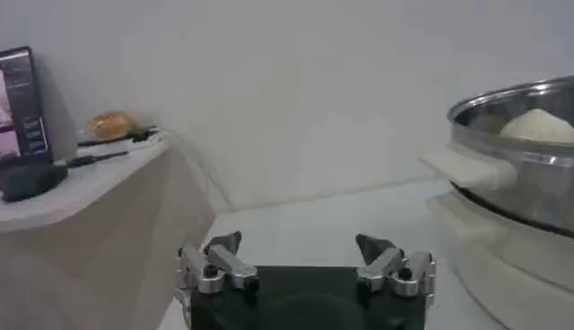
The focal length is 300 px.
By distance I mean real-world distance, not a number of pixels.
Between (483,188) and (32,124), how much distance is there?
0.834 metres

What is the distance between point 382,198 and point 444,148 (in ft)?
1.099

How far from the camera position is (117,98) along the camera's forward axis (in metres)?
0.663

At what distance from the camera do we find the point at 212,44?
2.002 ft

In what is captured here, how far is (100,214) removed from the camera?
30.15 inches

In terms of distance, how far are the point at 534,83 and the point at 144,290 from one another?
38.59 inches

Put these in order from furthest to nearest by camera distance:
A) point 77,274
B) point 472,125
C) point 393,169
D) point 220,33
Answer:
point 77,274, point 393,169, point 220,33, point 472,125

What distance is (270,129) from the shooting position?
0.662 m

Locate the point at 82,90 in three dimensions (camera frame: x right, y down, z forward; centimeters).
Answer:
(-45.6, -17.0, 66.3)

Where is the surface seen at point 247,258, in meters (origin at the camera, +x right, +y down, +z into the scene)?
(-0.071, 0.173, 0.549)

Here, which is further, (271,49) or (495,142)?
(271,49)

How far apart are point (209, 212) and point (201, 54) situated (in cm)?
37.3

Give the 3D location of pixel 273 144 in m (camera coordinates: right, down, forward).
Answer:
(-0.027, -0.047, 0.674)

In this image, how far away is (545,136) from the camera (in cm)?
33.8

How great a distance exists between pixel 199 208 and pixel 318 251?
0.355 m

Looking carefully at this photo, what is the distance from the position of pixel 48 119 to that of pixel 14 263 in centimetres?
47.0

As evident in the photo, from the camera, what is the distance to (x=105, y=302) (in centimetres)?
87.1

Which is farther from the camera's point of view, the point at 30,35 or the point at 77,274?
the point at 77,274

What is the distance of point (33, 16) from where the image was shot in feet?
2.031

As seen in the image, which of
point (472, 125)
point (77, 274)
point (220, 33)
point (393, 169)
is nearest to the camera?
point (472, 125)

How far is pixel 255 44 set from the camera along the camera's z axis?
0.604m

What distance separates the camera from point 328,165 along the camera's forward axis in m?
0.679

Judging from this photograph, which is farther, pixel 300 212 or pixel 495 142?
pixel 300 212
